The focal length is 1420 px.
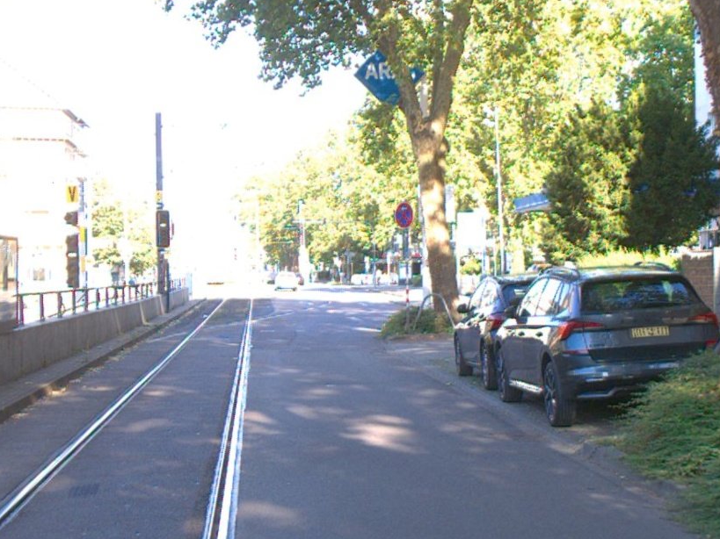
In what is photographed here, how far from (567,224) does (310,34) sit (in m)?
10.6

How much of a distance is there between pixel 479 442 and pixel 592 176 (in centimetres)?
3212

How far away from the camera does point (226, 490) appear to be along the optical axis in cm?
1001

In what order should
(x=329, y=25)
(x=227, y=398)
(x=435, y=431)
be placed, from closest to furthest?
1. (x=435, y=431)
2. (x=227, y=398)
3. (x=329, y=25)

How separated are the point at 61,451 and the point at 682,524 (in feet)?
18.7

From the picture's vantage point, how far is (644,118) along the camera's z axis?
4490 cm

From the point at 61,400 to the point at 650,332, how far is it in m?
6.95

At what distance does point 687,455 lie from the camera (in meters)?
10.2

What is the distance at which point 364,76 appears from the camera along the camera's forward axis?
40.3m

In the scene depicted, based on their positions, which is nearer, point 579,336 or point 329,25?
point 579,336

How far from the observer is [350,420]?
47.4ft

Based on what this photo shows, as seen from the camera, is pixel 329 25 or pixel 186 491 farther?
pixel 329 25

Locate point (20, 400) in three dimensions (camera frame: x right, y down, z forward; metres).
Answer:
(-3.85, 1.41, 15.91)

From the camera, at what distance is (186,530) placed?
27.2ft

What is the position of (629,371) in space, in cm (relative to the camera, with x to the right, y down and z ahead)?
(263, 96, 1401)

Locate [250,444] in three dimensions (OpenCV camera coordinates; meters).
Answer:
(-0.95, 1.44, 12.19)

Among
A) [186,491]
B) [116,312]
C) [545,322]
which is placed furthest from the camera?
[116,312]

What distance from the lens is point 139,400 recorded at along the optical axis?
16.7 meters

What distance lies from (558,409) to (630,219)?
29.5 m

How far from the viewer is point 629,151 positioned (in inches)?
1729

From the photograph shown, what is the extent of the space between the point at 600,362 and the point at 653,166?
30.9 m

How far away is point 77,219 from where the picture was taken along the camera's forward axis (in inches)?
1150

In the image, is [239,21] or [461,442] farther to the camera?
[239,21]
